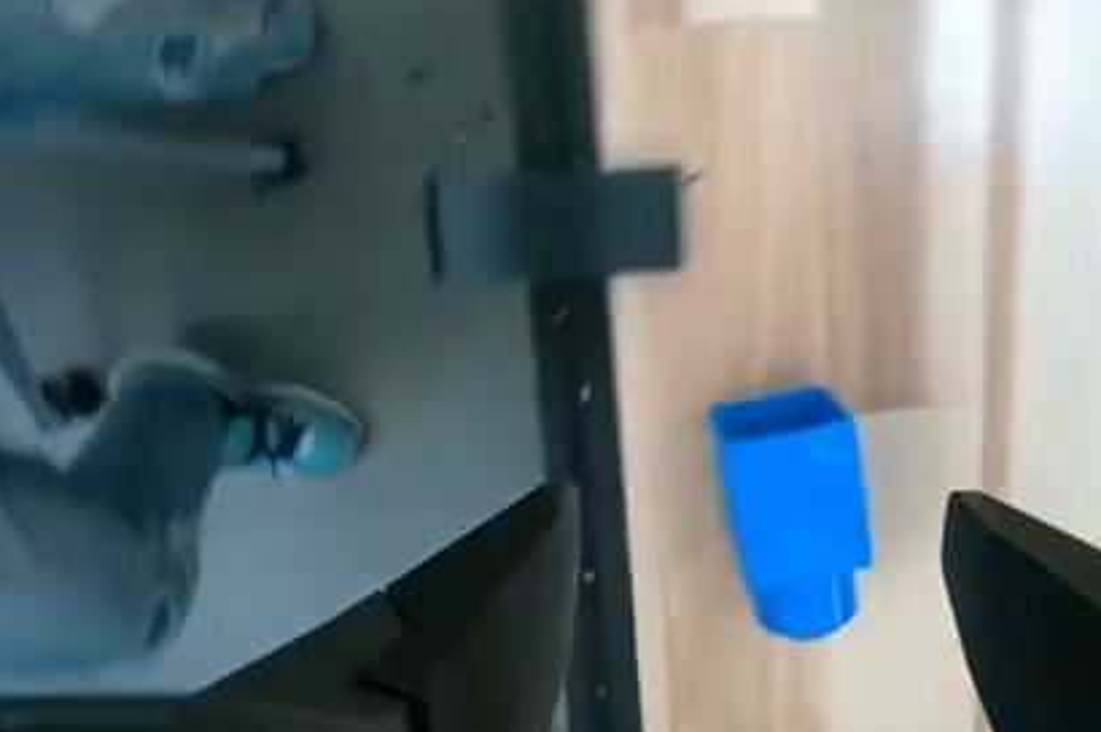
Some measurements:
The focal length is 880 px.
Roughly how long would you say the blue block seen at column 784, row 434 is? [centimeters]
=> 6.1
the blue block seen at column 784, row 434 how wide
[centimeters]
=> 3.2
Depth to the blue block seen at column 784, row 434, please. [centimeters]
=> 19.9
